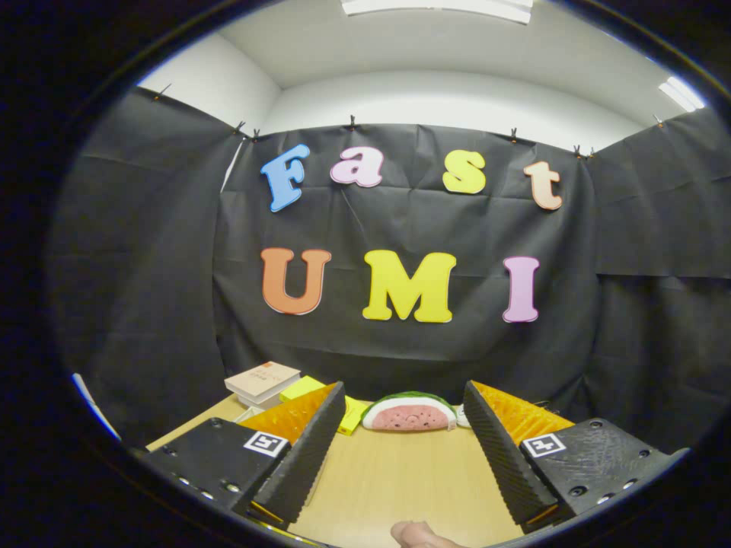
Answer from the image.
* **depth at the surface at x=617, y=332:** 0.58 m
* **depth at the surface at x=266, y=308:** 1.04 m
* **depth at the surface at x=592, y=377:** 0.65 m
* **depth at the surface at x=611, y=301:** 0.65 m
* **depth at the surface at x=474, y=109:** 0.92 m
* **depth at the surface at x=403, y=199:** 0.96 m
